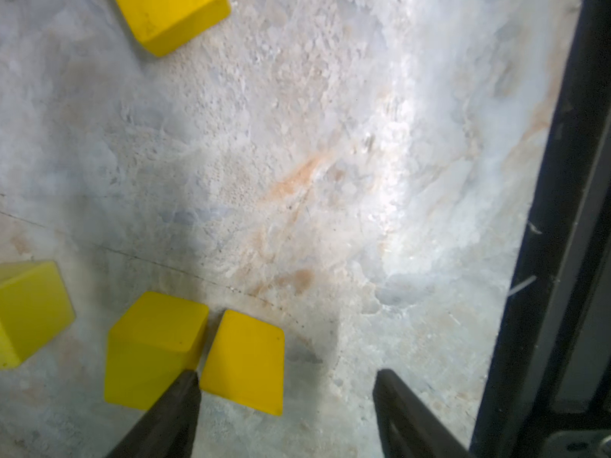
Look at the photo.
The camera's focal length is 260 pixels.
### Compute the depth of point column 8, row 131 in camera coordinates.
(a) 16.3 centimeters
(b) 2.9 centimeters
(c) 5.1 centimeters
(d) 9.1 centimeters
(d)

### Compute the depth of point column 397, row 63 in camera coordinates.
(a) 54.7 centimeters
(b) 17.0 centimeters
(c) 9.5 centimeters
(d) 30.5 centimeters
(c)

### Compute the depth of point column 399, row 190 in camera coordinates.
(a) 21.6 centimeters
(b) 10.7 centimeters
(b)

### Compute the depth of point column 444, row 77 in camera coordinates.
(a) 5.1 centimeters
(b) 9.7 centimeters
(b)

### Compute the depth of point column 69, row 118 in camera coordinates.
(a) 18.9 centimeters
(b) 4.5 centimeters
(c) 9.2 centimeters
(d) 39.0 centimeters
(c)

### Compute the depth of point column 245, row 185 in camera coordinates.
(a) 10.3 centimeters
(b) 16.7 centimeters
(a)

